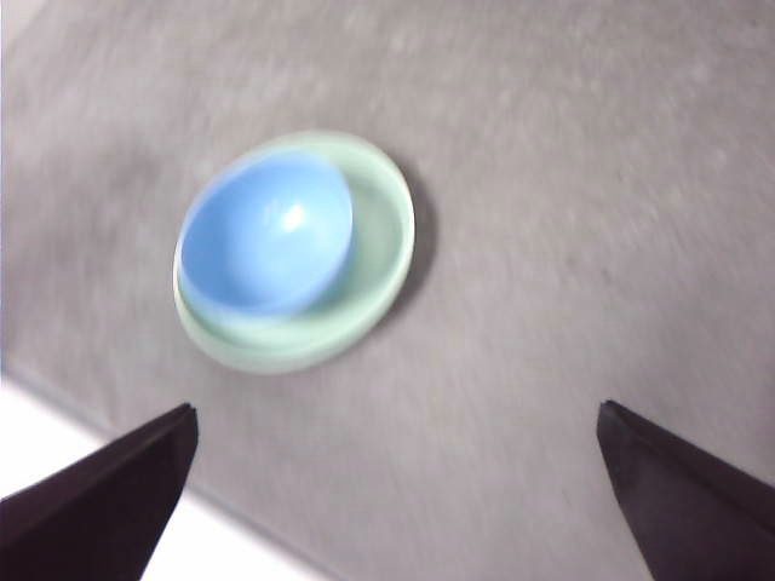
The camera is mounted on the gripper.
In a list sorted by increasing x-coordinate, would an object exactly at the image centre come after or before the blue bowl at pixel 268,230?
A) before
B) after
B
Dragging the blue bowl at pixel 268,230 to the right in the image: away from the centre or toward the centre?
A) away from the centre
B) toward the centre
B
